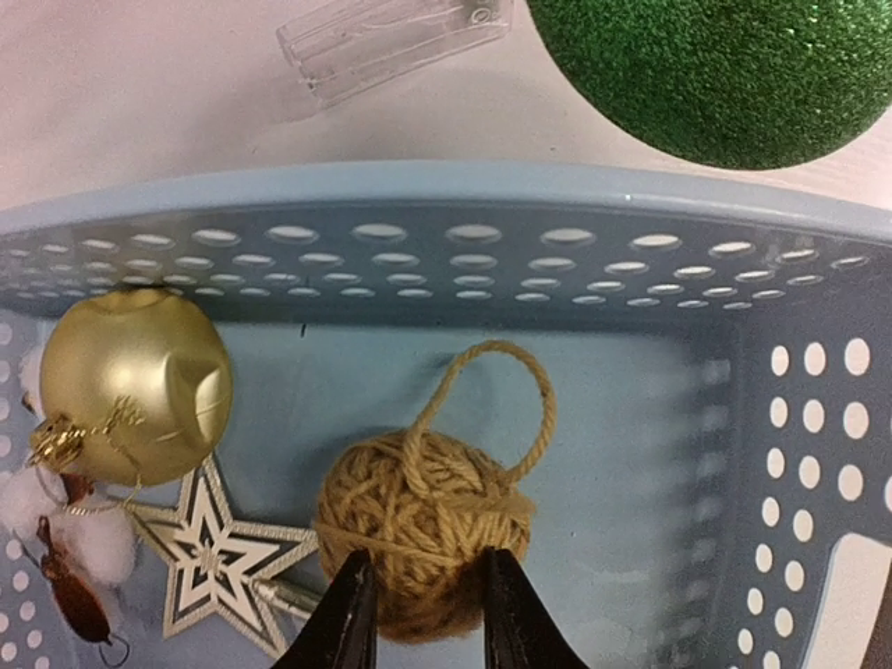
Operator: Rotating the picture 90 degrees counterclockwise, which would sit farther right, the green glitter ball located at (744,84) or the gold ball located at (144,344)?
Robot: the gold ball
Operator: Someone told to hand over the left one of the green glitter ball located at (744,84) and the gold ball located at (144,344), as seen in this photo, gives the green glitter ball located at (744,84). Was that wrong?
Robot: yes
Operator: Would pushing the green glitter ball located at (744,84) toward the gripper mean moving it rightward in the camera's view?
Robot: no
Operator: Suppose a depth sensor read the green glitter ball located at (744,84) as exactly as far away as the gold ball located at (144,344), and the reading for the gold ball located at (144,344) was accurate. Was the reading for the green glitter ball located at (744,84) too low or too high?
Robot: too high
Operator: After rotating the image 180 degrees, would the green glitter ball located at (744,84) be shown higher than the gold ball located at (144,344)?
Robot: no
